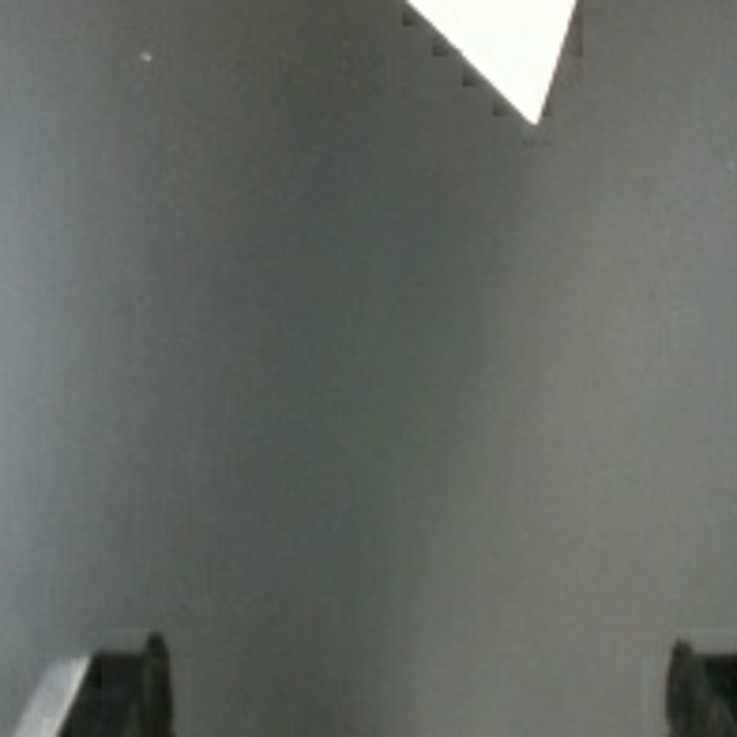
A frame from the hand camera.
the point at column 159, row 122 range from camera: 17 cm
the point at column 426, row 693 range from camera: 20 cm
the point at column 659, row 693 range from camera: 21 cm
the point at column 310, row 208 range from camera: 18 cm
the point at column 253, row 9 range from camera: 17 cm
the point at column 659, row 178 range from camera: 18 cm
